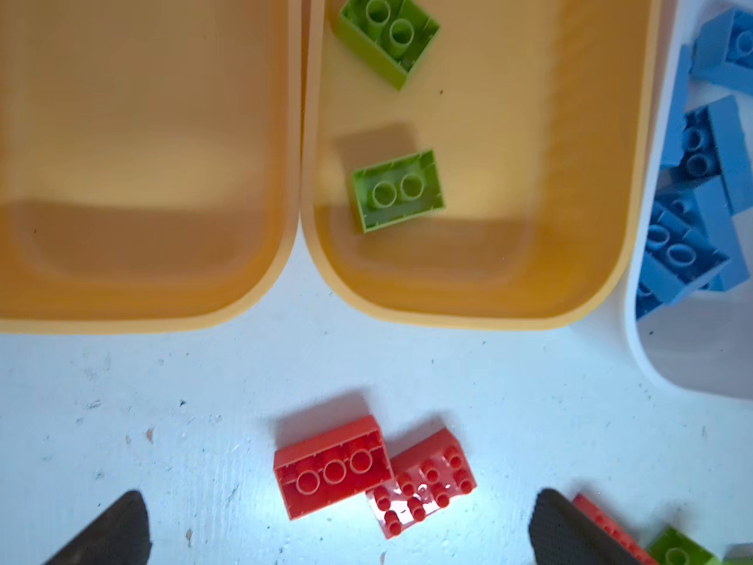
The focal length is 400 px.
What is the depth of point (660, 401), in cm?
27.9
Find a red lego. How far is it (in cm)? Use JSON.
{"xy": [335, 465], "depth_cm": 23.1}
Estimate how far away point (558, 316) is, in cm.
19.1
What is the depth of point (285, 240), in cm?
17.0
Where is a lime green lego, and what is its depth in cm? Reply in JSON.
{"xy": [382, 25], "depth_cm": 21.0}
